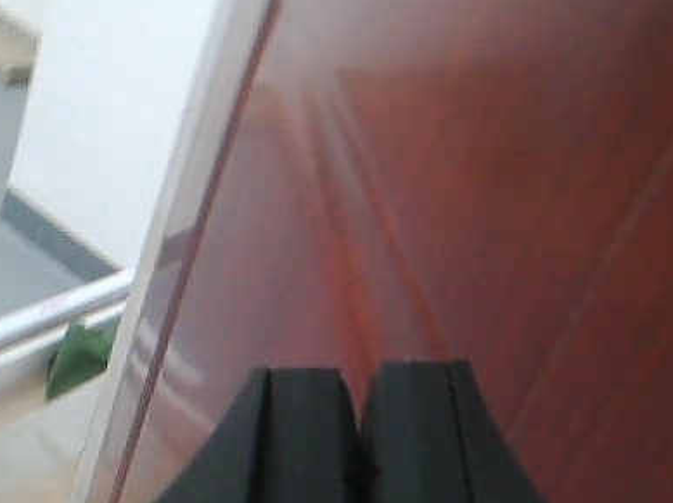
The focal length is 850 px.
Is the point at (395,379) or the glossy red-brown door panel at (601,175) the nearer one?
point at (395,379)
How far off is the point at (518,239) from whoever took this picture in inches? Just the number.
8.7
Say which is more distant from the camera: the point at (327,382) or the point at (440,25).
point at (440,25)
